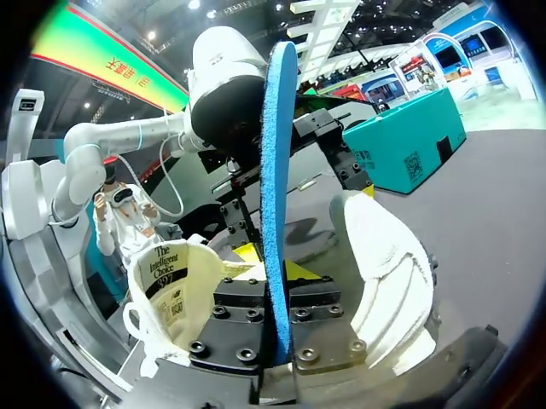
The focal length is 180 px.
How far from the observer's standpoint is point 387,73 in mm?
5155

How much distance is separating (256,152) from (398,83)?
836.1 cm

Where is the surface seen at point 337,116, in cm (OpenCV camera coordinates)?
(90.5, -120.2, 241.9)

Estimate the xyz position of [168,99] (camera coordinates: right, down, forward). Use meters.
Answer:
(-3.704, -3.326, 4.719)

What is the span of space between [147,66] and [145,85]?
0.652 m

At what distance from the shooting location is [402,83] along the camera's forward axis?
481.2cm

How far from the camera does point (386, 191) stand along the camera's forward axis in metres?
0.322

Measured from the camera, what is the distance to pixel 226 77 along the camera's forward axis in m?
0.091

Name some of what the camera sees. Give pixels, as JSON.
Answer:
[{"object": "tongue", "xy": [166, 285]}]

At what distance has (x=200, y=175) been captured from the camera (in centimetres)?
249.7

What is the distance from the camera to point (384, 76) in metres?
5.228

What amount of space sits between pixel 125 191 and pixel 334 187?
1160 mm

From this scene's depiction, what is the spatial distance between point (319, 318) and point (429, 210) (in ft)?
0.778

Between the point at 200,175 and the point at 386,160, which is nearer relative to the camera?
the point at 386,160

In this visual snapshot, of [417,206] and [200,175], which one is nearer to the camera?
[417,206]

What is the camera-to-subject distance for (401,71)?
4.525 metres

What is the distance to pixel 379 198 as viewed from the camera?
0.320 meters

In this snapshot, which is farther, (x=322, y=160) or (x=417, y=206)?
(x=322, y=160)
